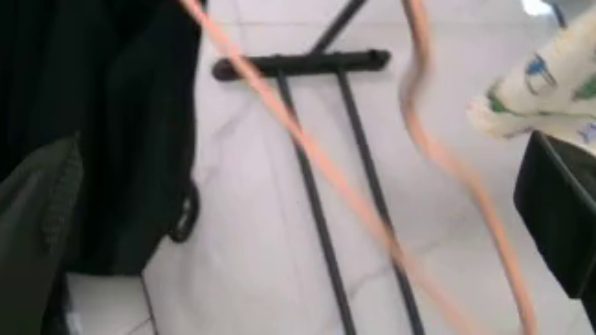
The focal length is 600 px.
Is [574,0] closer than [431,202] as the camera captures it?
No

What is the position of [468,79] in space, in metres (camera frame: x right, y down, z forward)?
(0.399, -0.209, 1.435)

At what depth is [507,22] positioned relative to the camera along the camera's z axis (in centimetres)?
153.8

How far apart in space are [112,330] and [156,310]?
0.275 m

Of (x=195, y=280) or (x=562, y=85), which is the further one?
(x=195, y=280)

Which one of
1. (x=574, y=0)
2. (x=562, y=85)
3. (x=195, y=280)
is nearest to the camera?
(x=562, y=85)

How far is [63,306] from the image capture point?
2.350 ft

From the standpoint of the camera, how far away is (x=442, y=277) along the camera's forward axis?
1.239m

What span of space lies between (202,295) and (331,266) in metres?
0.259

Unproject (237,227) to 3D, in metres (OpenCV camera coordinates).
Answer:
(-0.116, 0.112, 1.109)

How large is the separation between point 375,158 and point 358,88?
162mm

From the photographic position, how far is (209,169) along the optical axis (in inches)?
44.27

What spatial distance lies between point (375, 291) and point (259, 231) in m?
0.259

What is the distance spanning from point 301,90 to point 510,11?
25.87 inches

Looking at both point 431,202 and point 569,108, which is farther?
point 431,202

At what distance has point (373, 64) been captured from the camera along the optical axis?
4.343 ft

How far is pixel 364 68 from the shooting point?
1328mm

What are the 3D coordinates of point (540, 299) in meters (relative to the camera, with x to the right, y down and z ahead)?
(0.514, 0.282, 1.306)

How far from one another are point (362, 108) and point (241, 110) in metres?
0.276

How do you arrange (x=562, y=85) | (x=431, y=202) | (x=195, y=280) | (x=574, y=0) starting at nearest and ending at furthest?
(x=562, y=85) < (x=195, y=280) < (x=431, y=202) < (x=574, y=0)

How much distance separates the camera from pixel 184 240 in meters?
1.060

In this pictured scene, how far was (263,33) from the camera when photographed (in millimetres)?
1270

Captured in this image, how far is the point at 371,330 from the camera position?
1145mm
